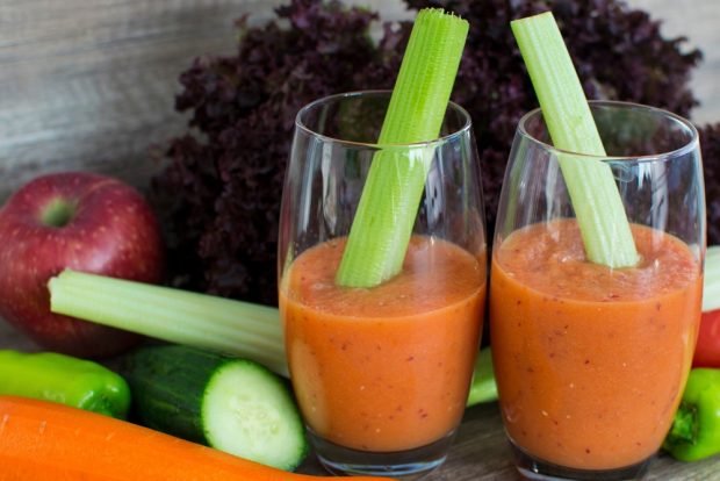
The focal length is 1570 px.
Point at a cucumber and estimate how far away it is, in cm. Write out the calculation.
Pixel: (216, 403)
Edge pixels: (119, 361), (307, 443)
Apparent size = sqrt((307 - 119)^2 + (443 - 361)^2) = 205 px
Physical size ≈ 7.5 cm
Distance = focal length * physical size / apparent size = 1570 * 7.5 / 205 = 57.4 cm
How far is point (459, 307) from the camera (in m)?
0.537
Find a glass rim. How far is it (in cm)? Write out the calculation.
Pixel: (376, 145)
Edge pixels: (295, 115), (469, 129)
Apparent size = sqrt((469 - 295)^2 + (129 - 115)^2) = 175 px
Physical size ≈ 6.0 cm
Distance = focal length * physical size / apparent size = 1570 * 6.0 / 175 = 53.8 cm
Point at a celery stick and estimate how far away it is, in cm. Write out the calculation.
Pixel: (194, 318)
Edge pixels: (48, 287), (490, 385)
Apparent size = sqrt((490 - 48)^2 + (385 - 287)^2) = 453 px
Physical size ≈ 17.8 cm
Distance = focal length * physical size / apparent size = 1570 * 17.8 / 453 = 61.7 cm
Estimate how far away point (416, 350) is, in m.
0.535
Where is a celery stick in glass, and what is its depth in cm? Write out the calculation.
Pixel: (394, 162)
Edge pixels: (361, 285), (445, 13)
Apparent size = sqrt((445 - 361)^2 + (285 - 13)^2) = 285 px
Physical size ≈ 9.5 cm
Distance = focal length * physical size / apparent size = 1570 * 9.5 / 285 = 52.3 cm
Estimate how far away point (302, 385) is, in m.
0.562
